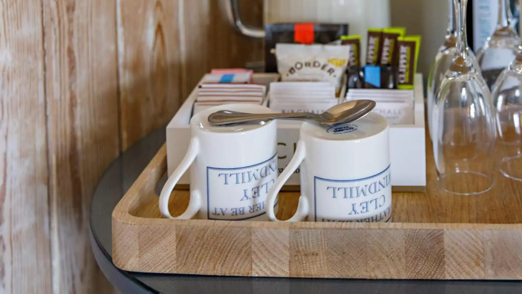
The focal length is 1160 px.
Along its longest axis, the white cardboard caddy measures twenty-four centimetres.
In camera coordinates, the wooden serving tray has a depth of ninety-five centimetres.
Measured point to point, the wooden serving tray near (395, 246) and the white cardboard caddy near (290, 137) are eighteen centimetres apart.
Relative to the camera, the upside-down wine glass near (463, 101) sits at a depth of one hundred seven centimetres.
